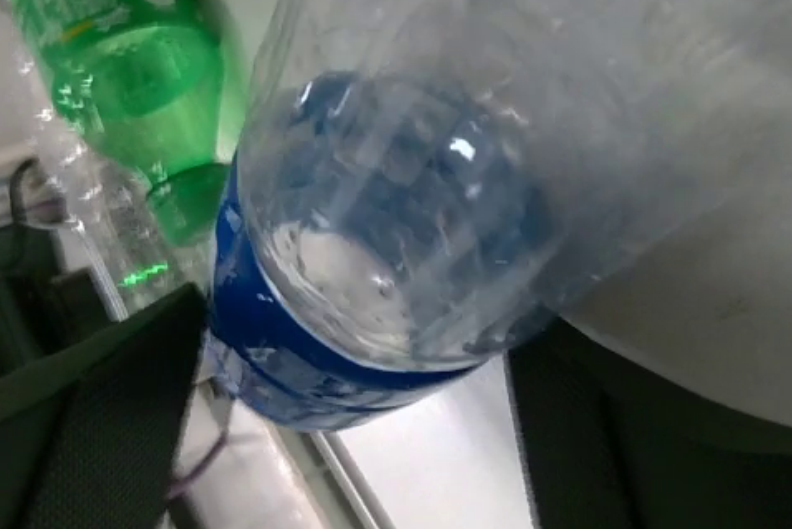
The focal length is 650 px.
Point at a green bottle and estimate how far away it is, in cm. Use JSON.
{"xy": [130, 60], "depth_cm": 21.0}
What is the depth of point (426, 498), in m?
0.232
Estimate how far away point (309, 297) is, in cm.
10.9
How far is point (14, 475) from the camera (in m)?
0.072
